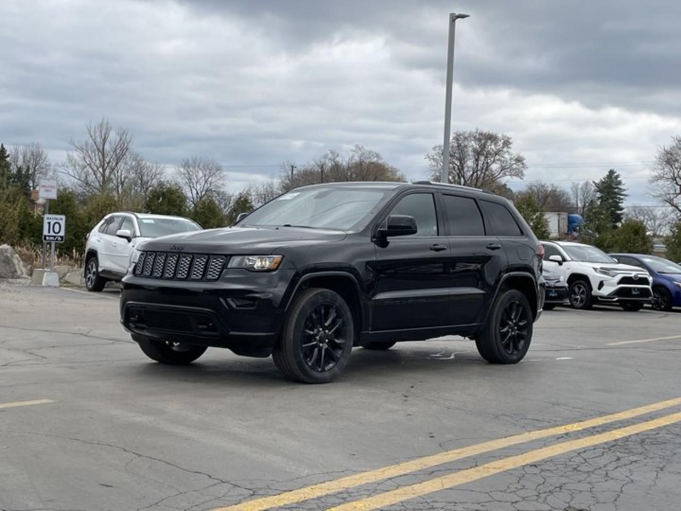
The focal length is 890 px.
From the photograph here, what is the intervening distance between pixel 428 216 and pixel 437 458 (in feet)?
12.8

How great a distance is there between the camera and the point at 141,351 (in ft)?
31.1

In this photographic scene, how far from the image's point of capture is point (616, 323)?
16953 millimetres

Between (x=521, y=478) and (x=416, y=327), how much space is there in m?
3.50

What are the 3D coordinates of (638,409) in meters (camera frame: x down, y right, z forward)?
(1.22, 2.38, 7.12)

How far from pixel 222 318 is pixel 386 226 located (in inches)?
72.0

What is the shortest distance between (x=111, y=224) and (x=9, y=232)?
1155 centimetres

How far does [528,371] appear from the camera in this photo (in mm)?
9070

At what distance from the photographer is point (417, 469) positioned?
5031 millimetres

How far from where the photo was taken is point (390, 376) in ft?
27.6

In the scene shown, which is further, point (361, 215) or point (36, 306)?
point (36, 306)

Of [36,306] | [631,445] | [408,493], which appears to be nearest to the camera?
[408,493]

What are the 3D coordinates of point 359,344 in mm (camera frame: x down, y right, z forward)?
(807, 176, 8078)

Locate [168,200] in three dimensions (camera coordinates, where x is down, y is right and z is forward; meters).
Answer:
(-1.93, -6.04, 31.31)

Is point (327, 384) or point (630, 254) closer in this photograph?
point (327, 384)

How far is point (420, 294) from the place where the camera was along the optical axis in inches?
329

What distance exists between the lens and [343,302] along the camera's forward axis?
767 cm

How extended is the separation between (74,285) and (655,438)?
1822 centimetres

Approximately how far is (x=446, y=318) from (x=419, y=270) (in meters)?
0.61

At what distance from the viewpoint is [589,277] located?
21.9 metres

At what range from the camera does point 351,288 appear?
25.8 ft

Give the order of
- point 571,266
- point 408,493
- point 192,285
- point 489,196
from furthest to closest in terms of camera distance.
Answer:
point 571,266 > point 489,196 > point 192,285 > point 408,493
